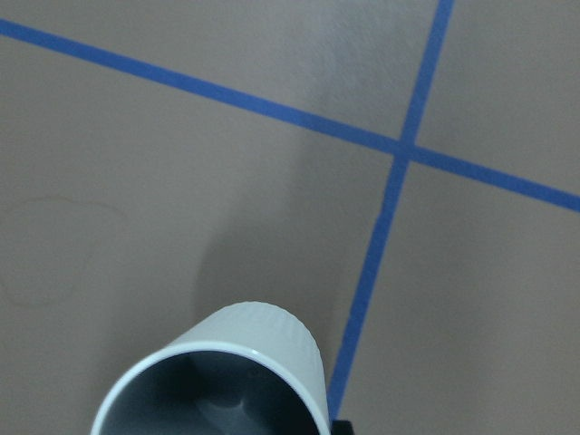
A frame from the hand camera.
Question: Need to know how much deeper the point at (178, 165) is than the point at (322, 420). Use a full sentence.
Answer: Behind the point at (322, 420), at a greater camera distance, sits the point at (178, 165), by 12.6 cm.

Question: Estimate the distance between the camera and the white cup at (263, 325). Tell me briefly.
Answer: The depth of the white cup at (263, 325) is 17.7 cm.

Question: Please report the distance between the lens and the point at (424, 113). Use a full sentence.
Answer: From the look of it, the point at (424, 113) is 26.8 cm from the camera.

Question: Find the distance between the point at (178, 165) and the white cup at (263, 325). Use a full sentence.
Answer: Measured point to point, the point at (178, 165) and the white cup at (263, 325) are 13.0 cm apart.

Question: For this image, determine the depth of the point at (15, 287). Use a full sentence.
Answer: The camera is separated from the point at (15, 287) by 25.5 cm.

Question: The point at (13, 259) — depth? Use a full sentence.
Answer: The photo places the point at (13, 259) at a depth of 25.6 cm.

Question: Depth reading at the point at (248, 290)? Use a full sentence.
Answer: In camera coordinates, the point at (248, 290) has a depth of 25.7 cm.

